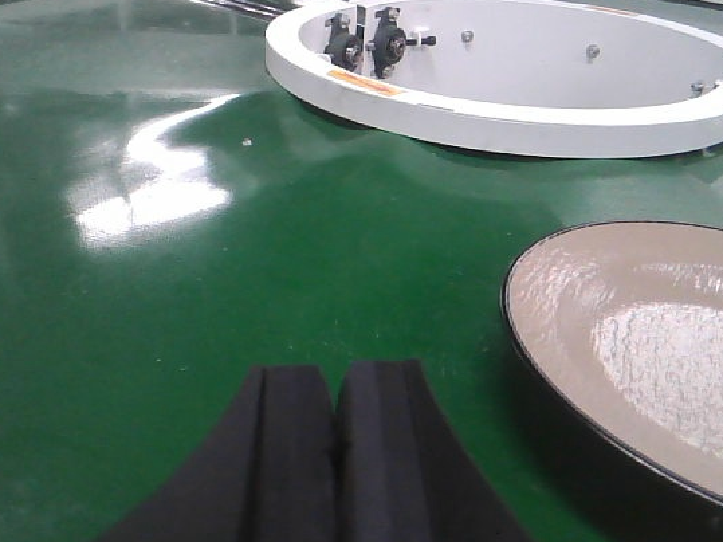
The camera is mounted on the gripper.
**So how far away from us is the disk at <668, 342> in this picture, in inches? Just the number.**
13.6

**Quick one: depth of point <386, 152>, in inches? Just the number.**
22.8

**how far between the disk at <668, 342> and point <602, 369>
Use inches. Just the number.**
1.8

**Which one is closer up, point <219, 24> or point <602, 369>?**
point <602, 369>

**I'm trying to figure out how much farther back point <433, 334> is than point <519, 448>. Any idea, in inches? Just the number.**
2.5

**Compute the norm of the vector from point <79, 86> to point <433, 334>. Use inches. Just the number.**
19.8

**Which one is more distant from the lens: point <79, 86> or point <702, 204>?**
point <79, 86>

